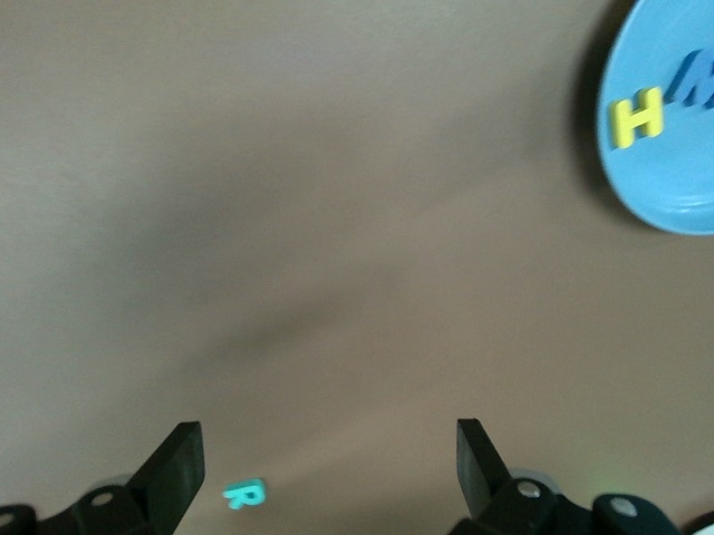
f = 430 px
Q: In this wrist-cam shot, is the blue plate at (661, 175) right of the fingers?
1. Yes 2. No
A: 1
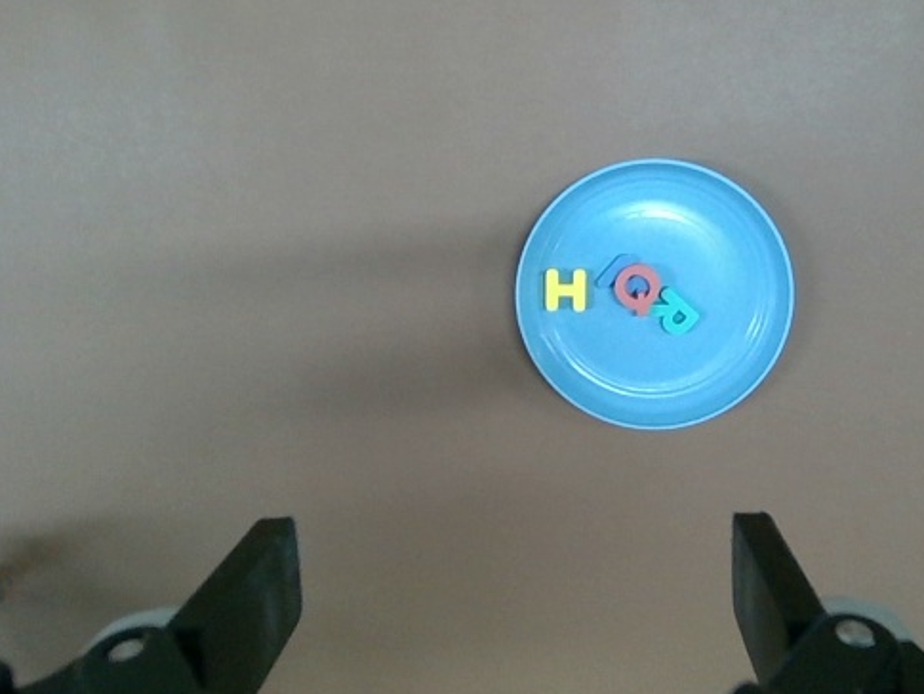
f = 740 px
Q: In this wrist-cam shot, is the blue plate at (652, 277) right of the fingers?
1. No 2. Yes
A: 2
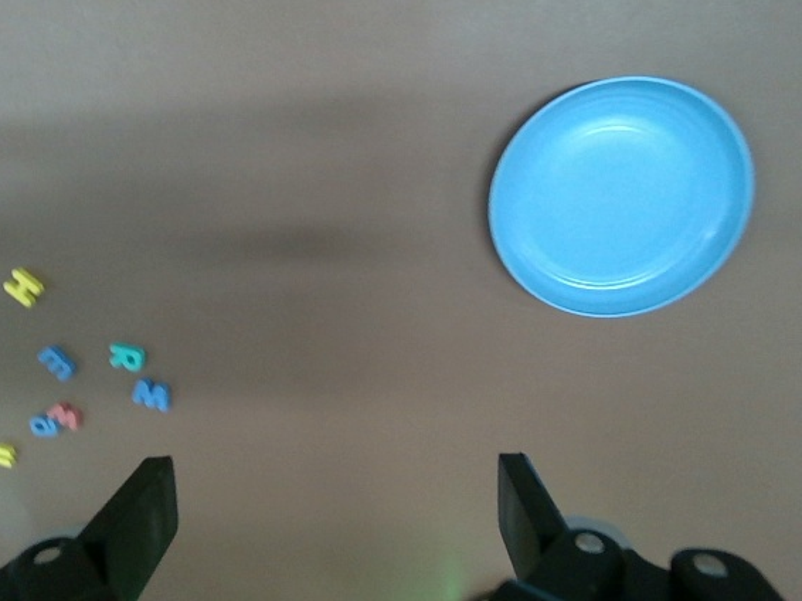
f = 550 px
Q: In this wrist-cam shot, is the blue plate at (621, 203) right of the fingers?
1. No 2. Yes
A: 2
